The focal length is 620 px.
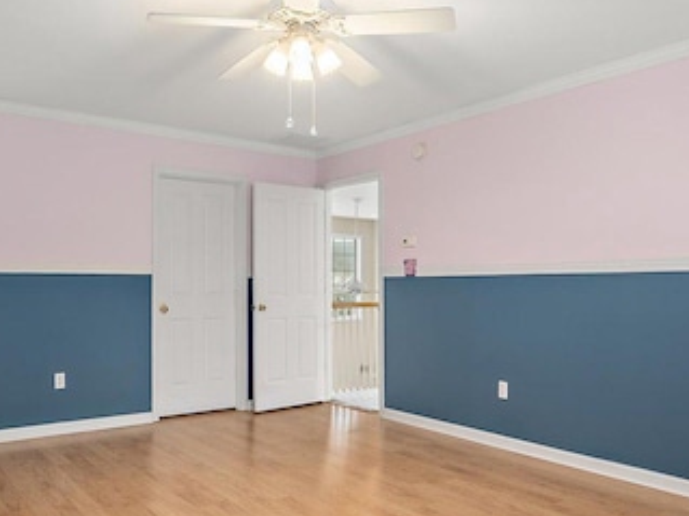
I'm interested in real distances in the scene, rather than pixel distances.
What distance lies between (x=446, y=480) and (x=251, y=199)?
10.2 ft

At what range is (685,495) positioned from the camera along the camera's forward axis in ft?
11.0

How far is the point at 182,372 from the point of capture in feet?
17.2

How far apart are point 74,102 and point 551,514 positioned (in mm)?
4075

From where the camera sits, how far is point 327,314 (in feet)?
19.4

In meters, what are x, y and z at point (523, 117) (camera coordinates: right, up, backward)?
(1.21, 0.94, -4.30)

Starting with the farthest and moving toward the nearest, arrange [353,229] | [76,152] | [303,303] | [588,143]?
[353,229] > [303,303] > [76,152] > [588,143]

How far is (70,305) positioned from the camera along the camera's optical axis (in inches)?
183

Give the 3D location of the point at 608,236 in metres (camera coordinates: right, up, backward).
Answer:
(1.58, 0.12, -3.82)

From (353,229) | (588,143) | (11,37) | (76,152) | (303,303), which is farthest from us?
(353,229)

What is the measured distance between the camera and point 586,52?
364 cm

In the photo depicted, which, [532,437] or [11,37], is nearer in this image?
[11,37]

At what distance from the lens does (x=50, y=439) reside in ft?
14.4

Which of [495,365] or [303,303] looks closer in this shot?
[495,365]

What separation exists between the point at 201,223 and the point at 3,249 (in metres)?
1.64

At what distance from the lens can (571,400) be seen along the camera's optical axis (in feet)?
12.8

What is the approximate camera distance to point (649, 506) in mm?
3183

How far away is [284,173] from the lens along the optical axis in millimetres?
5958

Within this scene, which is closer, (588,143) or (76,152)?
(588,143)

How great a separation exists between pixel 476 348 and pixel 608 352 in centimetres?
99

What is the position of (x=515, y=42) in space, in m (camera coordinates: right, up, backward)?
(0.92, 1.16, -3.46)

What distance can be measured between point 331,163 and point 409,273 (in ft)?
5.01

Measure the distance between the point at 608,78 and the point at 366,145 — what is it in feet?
7.33
